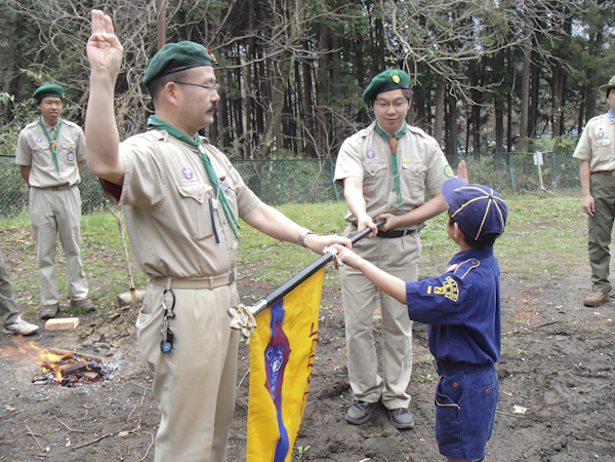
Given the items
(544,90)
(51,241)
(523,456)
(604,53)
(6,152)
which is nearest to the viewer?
(523,456)

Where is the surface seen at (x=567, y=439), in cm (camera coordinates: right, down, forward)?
(168, 135, 313)

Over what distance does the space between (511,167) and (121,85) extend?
14.6m

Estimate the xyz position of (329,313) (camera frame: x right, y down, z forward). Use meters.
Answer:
(0.24, 0.90, 5.30)

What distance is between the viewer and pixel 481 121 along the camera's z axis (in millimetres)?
39531

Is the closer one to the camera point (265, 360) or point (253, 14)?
point (265, 360)

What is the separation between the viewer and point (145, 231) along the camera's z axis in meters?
2.05

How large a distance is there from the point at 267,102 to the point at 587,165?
856 inches

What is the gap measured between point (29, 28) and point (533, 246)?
705 inches

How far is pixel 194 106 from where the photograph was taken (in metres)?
2.17

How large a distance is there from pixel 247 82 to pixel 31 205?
2055cm

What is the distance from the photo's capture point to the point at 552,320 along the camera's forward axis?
16.5 ft

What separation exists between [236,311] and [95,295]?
510 centimetres

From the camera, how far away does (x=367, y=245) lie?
11.4 feet

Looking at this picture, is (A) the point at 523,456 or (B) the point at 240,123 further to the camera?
(B) the point at 240,123

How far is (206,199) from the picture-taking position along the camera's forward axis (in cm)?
217

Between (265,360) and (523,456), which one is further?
(523,456)

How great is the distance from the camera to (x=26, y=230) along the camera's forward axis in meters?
9.58

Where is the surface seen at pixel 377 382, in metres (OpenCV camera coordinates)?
(0.51, 1.10, 3.50)

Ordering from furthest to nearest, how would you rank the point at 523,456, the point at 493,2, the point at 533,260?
the point at 493,2 > the point at 533,260 > the point at 523,456

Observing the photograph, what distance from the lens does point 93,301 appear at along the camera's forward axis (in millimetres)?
5977

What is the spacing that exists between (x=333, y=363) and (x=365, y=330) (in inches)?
35.5

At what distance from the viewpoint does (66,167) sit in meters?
5.60
